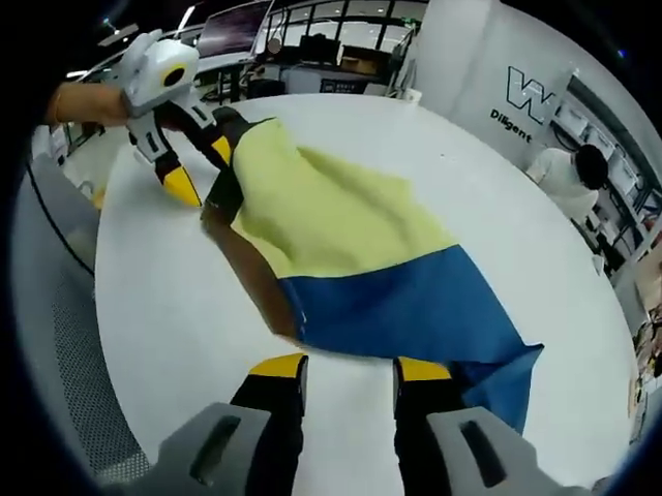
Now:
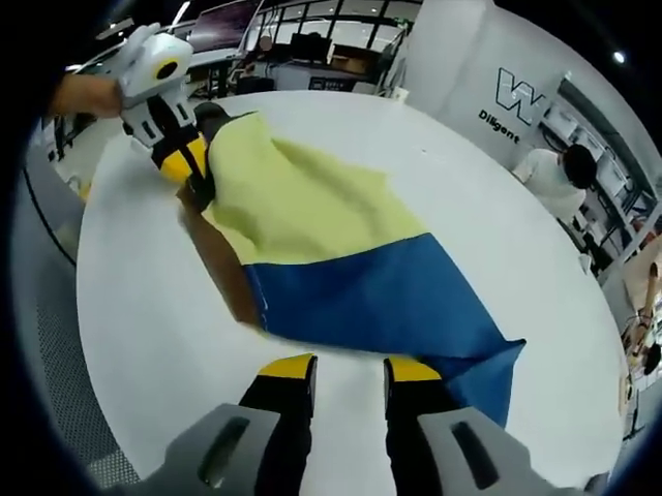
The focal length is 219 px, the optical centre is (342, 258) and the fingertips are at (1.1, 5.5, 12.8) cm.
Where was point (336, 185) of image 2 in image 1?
[363, 194]
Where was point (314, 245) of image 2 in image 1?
[348, 257]
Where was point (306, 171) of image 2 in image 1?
[333, 179]
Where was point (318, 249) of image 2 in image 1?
[352, 262]
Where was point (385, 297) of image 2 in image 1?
[416, 307]
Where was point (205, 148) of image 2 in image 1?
[230, 153]
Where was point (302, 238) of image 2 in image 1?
[335, 249]
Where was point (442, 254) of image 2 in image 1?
[469, 263]
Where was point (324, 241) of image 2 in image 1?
[357, 253]
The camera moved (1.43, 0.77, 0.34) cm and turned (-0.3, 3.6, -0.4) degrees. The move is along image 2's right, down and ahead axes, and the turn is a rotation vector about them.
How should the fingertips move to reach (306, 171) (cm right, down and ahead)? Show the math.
Same point in image 1: (333, 179)
Lens distortion: too large to triangulate
Depth by eye ≈ 19.1 cm
Right of the camera ≈ -3.3 cm
Down from the camera ≈ -8.2 cm
Offset = (right, down, depth) − fingertips = (-3.3, -8.2, 19.1) − (1.1, 5.5, 12.8) = (-4.4, -13.7, 6.3) cm
Between the fingers? no
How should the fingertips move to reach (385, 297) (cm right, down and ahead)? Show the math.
Same point in image 1: (416, 307)
Lens distortion: too large to triangulate
Depth by eye ≈ 13.6 cm
Right of the camera = (x − centre x) × depth / focal length = (385 − 342) × 13.6 / 219 = 2.7 cm
Down from the camera = (y − centre y) × depth / focal length = (297 − 258) × 13.6 / 219 = 2.4 cm
Offset = (right, down, depth) − fingertips = (2.7, 2.4, 13.6) − (1.1, 5.5, 12.8) = (1.6, -3.1, 0.8) cm
Between the fingers? no
